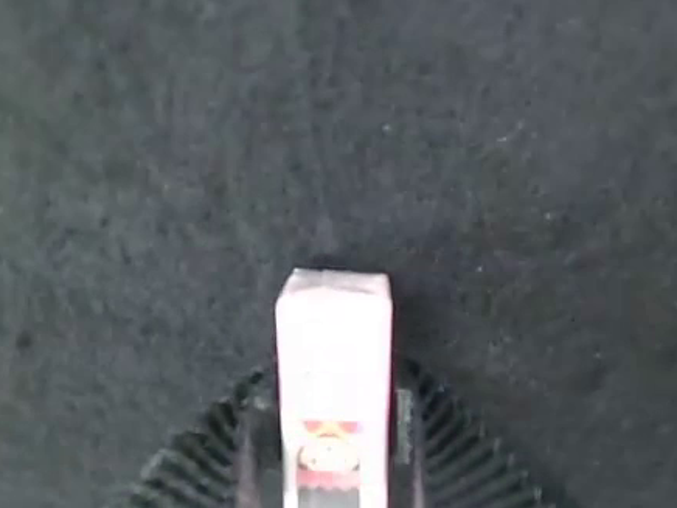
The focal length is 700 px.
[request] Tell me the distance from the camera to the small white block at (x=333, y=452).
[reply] 11.7 cm
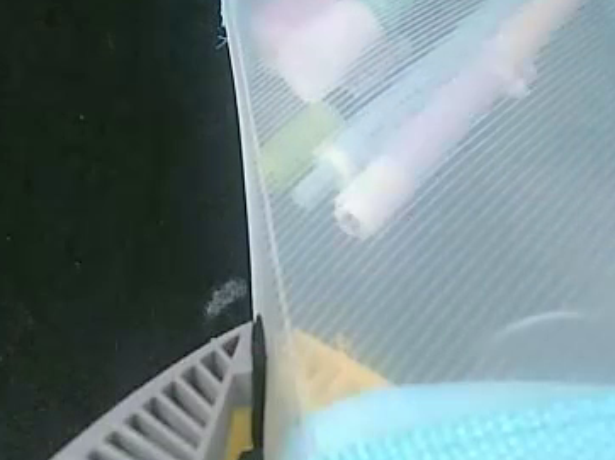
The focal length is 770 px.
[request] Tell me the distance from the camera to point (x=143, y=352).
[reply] 28.8 cm
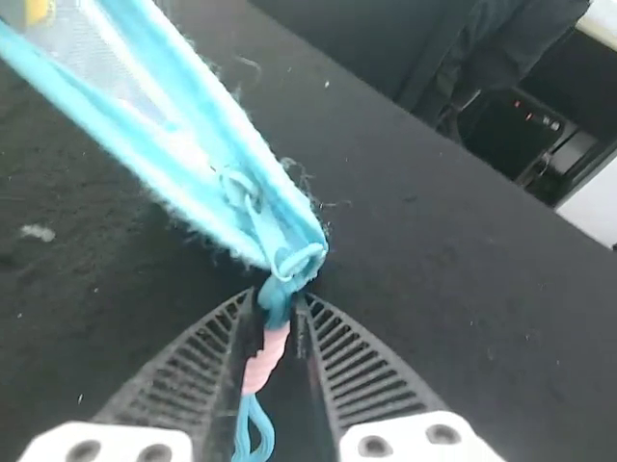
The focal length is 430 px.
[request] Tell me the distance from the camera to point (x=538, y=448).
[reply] 24.3 cm
